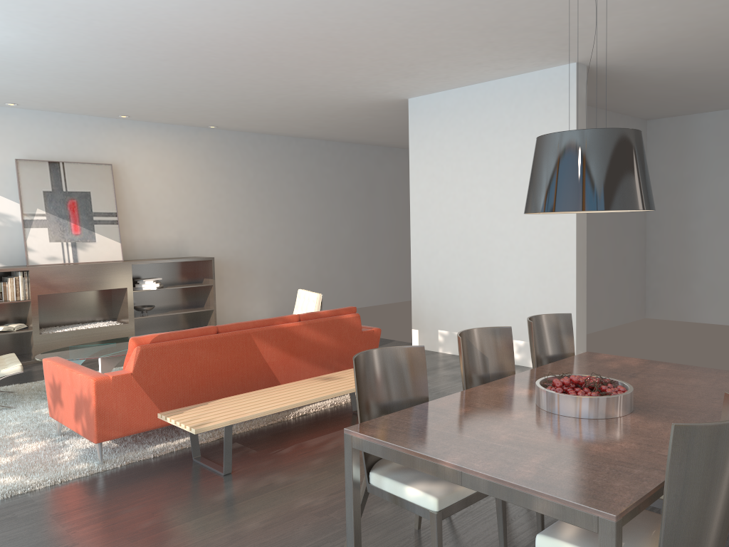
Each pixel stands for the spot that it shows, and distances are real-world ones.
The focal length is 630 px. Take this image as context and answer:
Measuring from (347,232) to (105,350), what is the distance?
21.7 ft

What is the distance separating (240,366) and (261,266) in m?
5.98

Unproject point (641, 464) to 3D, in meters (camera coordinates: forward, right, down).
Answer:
(2.20, 0.96, 0.68)

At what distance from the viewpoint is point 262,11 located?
4.63m

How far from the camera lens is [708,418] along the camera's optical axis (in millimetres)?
2689

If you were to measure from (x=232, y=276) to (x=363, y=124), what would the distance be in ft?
10.5

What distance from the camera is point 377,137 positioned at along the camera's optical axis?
11.2 metres

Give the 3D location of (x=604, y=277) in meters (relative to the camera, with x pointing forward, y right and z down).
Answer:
(9.14, 3.48, 0.14)

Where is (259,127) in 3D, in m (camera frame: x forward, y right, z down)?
(9.91, -1.65, -2.20)

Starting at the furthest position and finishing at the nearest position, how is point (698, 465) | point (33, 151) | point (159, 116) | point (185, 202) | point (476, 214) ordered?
point (185, 202), point (159, 116), point (33, 151), point (476, 214), point (698, 465)

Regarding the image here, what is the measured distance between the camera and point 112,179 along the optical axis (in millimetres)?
8680

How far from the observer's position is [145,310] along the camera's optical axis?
8.63 metres

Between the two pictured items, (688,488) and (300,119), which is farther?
(300,119)

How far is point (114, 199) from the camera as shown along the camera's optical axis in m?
8.66

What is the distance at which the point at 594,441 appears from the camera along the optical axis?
2431mm

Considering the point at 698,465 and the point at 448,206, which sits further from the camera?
the point at 448,206

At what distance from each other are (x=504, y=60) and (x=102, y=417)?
4.76 meters

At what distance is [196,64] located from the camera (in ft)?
19.9

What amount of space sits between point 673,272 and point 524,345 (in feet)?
14.1

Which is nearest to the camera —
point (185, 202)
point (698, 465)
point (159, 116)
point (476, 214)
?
point (698, 465)

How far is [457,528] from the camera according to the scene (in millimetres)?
3248

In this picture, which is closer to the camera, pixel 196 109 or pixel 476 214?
pixel 476 214

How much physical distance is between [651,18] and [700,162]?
5.28m
